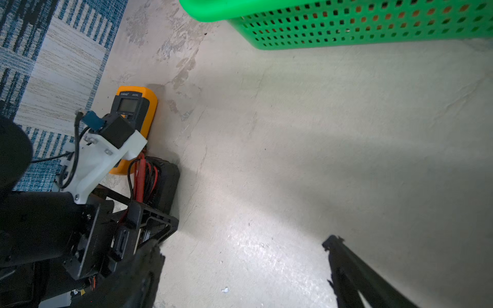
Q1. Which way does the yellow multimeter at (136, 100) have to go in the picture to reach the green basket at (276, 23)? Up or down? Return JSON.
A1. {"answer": "up"}

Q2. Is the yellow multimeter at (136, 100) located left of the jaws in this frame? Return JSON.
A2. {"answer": true}

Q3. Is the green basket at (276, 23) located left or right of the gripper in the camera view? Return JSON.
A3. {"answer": "right"}

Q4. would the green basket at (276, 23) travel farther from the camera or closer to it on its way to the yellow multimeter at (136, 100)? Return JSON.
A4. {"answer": "farther"}

